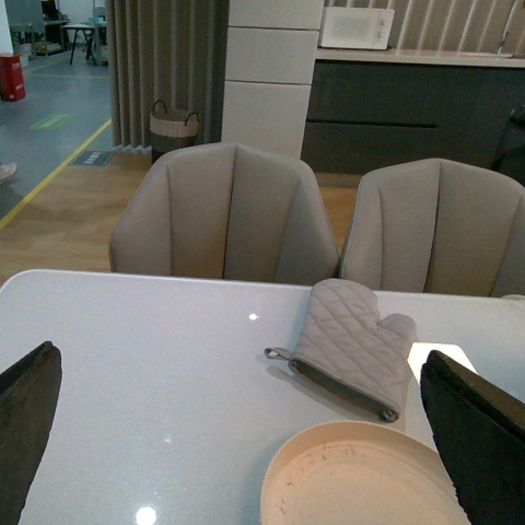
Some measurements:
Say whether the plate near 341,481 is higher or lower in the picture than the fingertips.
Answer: lower
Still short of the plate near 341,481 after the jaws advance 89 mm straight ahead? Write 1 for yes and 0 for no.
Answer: 1
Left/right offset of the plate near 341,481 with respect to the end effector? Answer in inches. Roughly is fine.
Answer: right: 5 in
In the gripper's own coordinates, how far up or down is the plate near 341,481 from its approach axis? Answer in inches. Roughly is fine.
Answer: down: 13 in
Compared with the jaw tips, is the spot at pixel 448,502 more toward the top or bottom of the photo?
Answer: bottom
